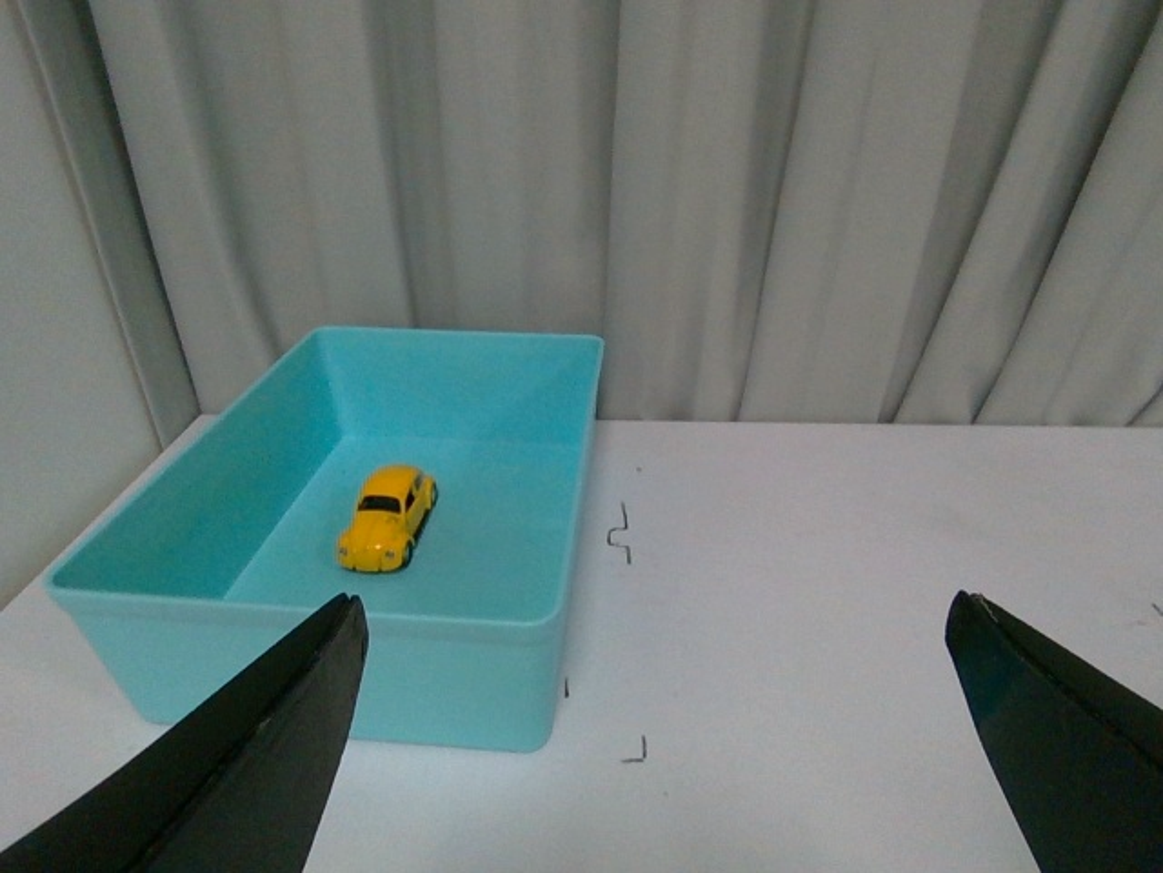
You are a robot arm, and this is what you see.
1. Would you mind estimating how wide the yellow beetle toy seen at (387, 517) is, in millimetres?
I'd estimate 40 mm.
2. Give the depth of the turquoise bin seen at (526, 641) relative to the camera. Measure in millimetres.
Somewhere near 314 mm.
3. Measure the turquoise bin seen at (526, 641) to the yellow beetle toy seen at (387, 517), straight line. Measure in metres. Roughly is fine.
Around 0.19 m.
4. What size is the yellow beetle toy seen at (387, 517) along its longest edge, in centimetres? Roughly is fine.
It's 8 cm long.
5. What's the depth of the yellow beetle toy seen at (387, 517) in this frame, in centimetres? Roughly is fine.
Close to 47 cm.
